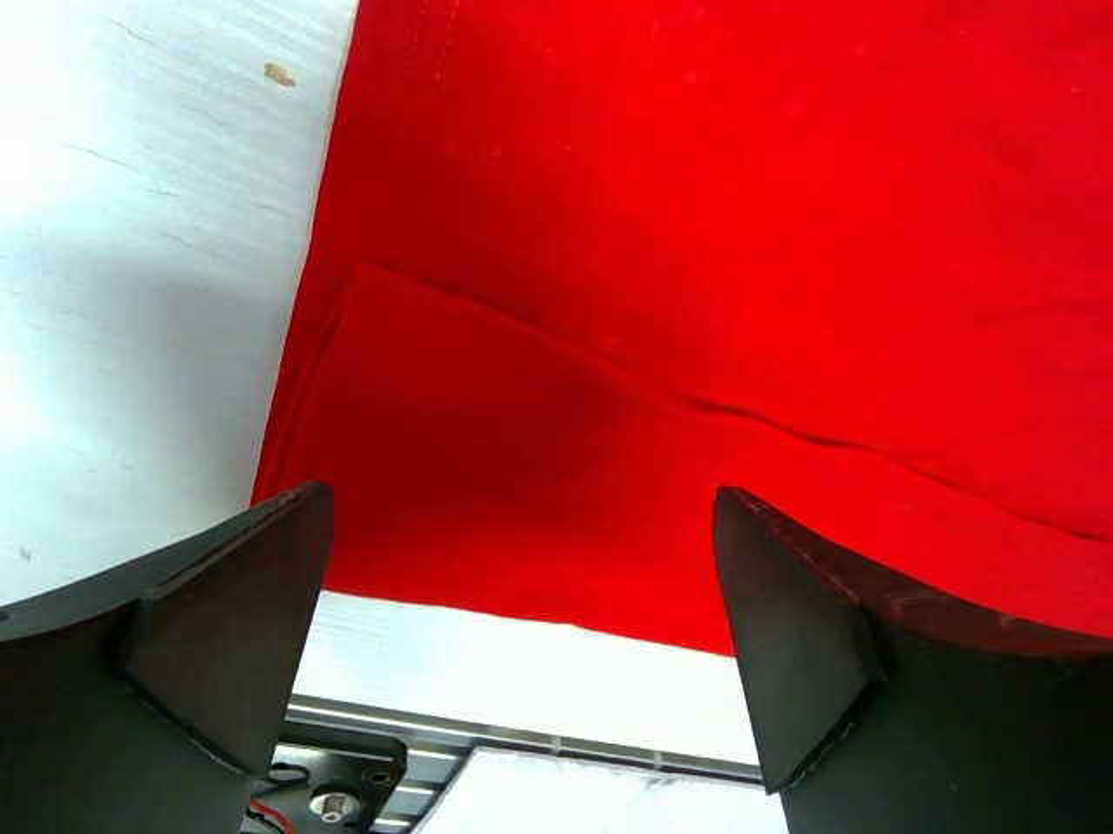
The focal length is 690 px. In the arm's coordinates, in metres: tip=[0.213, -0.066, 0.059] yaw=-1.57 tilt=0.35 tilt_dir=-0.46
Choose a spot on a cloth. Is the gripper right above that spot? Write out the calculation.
Cloth: pixel (651, 252)
Spot straight below the gripper: (496, 387)
Offset right in the picture ≈ 0.041 m
Offset up in the picture ≈ 0.037 m
Picture right, in the arm's axes = (cos(yaw), sin(yaw)) = (cos(-1.57), sin(-1.57)) = (0.001, -1.000)
Picture up, in the arm's axes = (-sin(yaw), cos(yaw)) = (1.000, 0.001)
Move = offset right · picture right + offset up · picture up = 0.041 · (0.001, -1.000) + 0.037 · (1.000, 0.001) = (0.037, -0.041) m
Target = tip + move = (0.213, -0.066) + (0.037, -0.041) = (0.250, -0.107) m
Length of the move = √(0.037² + (-0.041)²) = 0.055 m
Lined up (within 0.02 m)? 0.055 ≥ 0.02, so no
